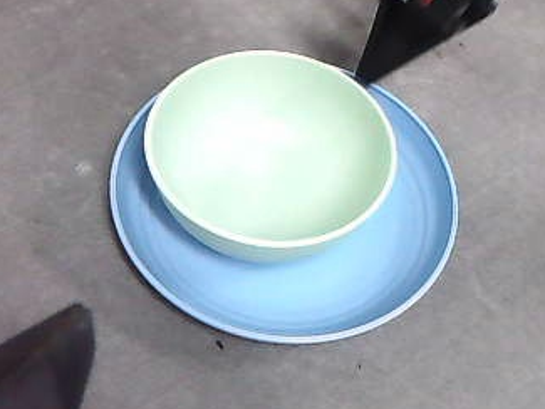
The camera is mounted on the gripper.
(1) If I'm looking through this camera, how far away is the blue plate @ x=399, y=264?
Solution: 44.7 cm
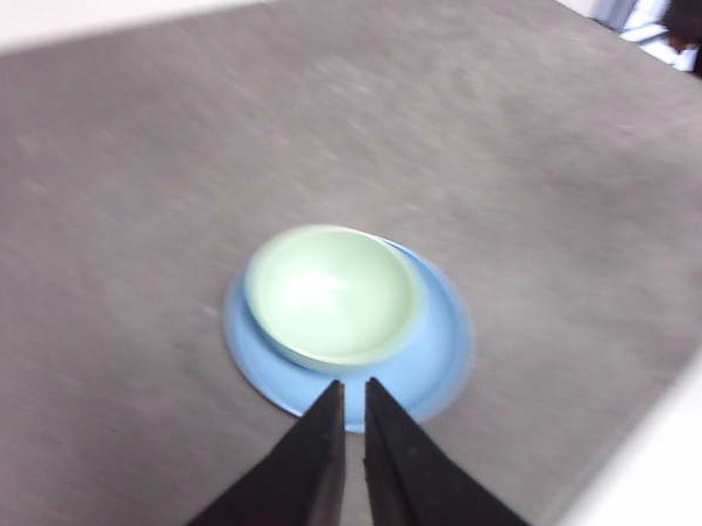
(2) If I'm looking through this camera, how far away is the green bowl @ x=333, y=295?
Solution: 48.9 cm
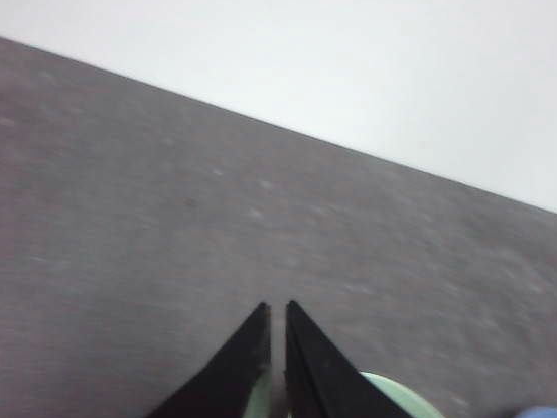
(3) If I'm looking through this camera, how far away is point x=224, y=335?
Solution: 38.0 cm
